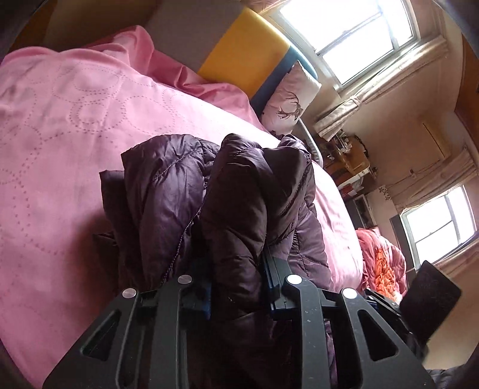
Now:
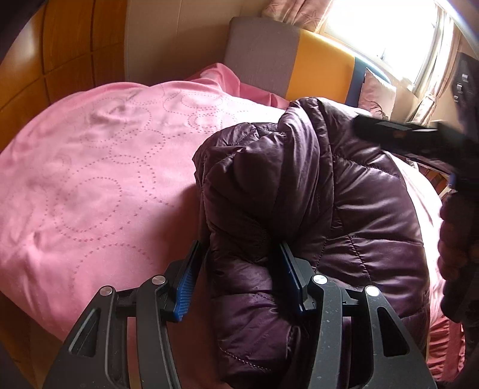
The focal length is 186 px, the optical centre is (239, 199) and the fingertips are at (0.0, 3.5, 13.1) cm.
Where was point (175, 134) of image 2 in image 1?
[53, 135]
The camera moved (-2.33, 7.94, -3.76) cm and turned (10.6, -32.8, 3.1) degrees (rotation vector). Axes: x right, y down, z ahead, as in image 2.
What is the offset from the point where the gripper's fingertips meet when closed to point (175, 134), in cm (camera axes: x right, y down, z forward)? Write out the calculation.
Match in image 1: (53, 135)
Lens distortion: too large to triangulate
Estimated depth: about 31.1 cm
Right of the camera: about -11.6 cm
Down from the camera: about -11.9 cm
From the fingertips = (right, down, depth) - fingertips = (-11.6, -11.9, 31.1) - (0.0, 3.5, 13.1) = (-11.6, -15.4, 18.0) cm
Is that point where the fingertips would close? no
